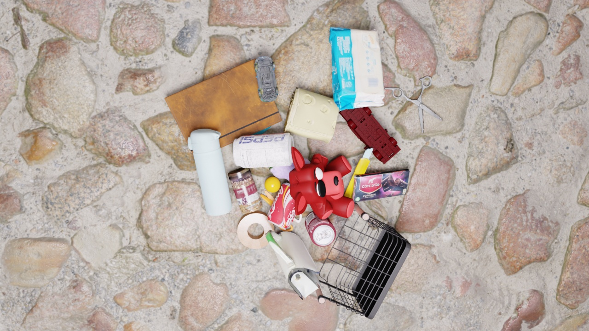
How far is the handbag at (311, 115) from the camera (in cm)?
101.6
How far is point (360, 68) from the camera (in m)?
0.954
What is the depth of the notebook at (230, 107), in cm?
101.6
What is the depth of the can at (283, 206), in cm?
104.2
